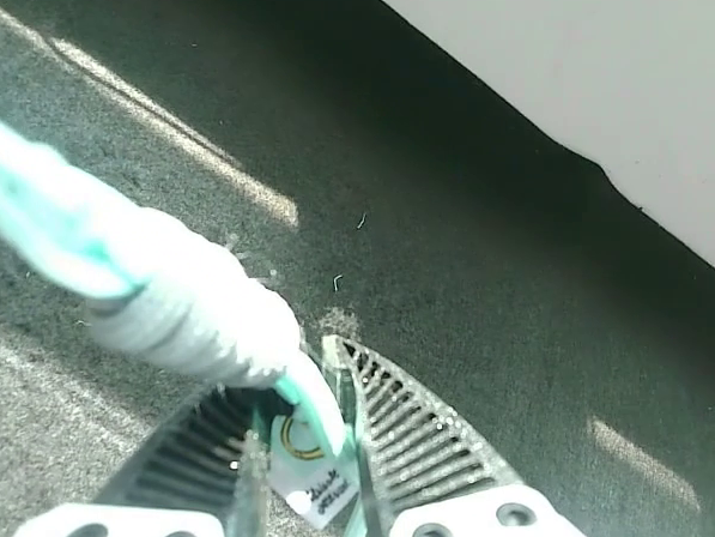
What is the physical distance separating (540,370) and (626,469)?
0.175ft

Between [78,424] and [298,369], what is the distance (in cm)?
8.3

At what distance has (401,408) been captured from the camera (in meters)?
0.102

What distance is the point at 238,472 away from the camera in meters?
0.089

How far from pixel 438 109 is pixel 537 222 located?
0.199 ft

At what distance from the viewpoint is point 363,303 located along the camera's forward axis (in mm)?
185

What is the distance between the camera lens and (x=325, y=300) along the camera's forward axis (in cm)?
18.0

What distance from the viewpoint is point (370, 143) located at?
200 millimetres

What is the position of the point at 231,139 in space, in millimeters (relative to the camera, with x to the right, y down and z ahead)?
(-42, -43, 181)

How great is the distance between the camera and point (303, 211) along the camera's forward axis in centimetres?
18.5

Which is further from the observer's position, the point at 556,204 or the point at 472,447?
the point at 556,204

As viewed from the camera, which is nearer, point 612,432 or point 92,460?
point 92,460

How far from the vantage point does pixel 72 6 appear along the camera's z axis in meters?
0.172

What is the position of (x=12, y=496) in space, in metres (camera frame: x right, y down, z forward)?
(-0.089, 0.059, 0.140)

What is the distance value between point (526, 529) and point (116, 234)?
6.8cm

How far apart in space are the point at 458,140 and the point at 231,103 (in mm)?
88

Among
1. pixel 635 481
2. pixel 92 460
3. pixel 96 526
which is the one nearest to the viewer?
pixel 96 526

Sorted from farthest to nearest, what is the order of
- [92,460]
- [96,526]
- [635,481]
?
1. [635,481]
2. [92,460]
3. [96,526]

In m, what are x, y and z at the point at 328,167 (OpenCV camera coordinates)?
(-0.010, -0.036, 0.192)

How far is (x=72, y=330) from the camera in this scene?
0.154 metres

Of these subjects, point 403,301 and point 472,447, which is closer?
point 472,447

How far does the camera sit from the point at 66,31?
6.66 inches

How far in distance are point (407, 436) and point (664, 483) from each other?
17.6 cm
